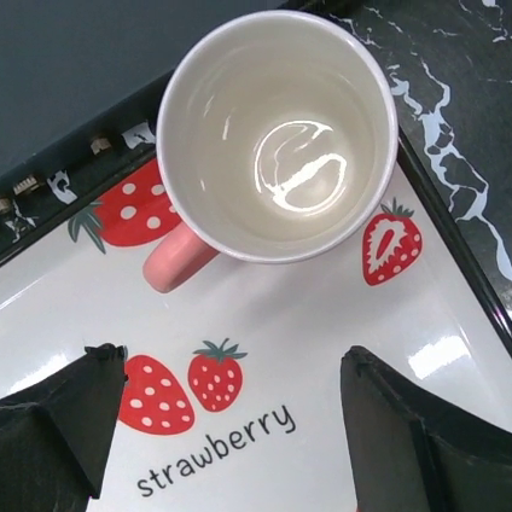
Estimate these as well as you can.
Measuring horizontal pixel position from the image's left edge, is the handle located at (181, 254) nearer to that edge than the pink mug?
yes

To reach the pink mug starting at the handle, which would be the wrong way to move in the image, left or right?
left

